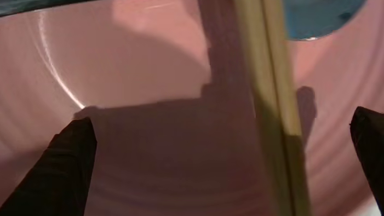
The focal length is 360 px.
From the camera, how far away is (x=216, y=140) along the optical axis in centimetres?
14.2

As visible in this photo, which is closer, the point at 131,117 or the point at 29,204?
the point at 29,204

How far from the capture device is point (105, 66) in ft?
0.443

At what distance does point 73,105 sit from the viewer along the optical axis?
0.133m

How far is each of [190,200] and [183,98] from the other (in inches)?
1.57

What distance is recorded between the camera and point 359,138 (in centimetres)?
11.0

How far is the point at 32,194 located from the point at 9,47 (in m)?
0.066

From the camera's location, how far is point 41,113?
0.420 feet

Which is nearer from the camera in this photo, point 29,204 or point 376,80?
point 29,204

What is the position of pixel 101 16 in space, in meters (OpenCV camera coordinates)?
(-0.033, -0.033, 0.133)

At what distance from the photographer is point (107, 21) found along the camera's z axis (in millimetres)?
133

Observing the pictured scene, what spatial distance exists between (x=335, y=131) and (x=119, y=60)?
0.088 meters

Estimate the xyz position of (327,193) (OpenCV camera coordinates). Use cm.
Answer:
(5.1, 3.2, 13.1)

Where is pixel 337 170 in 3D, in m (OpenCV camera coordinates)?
(0.056, 0.024, 0.134)

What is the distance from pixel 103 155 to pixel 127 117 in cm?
1.7

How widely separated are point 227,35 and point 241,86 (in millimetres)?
20

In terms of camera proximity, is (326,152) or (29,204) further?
(326,152)

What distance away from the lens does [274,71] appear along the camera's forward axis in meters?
0.108

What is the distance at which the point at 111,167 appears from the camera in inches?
5.36

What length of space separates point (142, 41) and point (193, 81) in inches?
0.97

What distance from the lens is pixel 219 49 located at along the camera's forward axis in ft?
0.462
